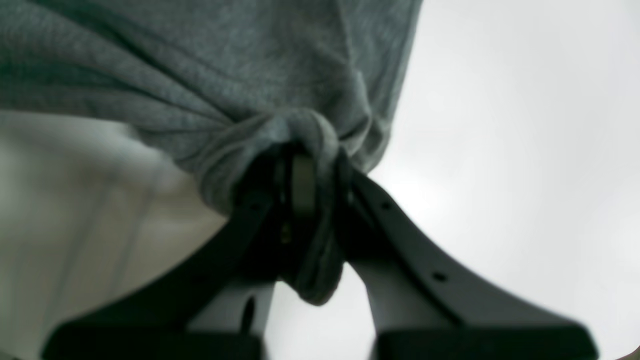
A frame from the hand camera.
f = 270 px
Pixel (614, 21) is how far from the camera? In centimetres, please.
20.6
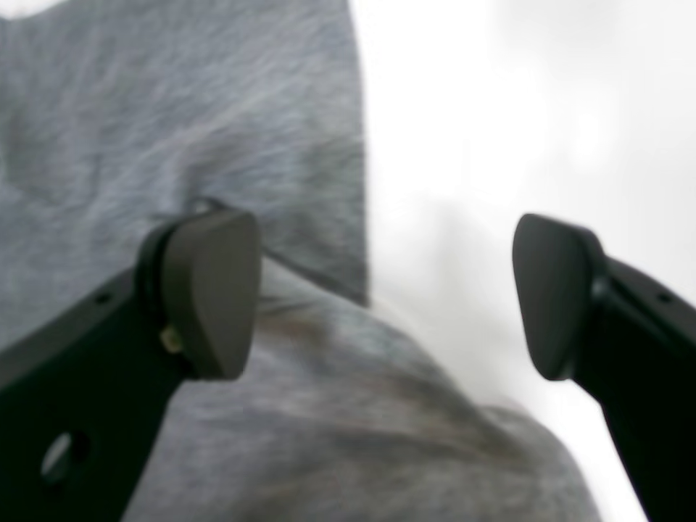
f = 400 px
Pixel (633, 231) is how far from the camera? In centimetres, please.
14.7
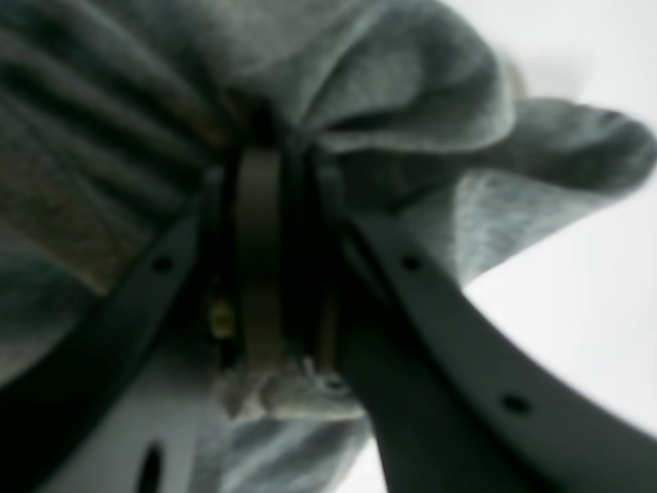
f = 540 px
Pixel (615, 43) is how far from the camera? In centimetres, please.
24.3
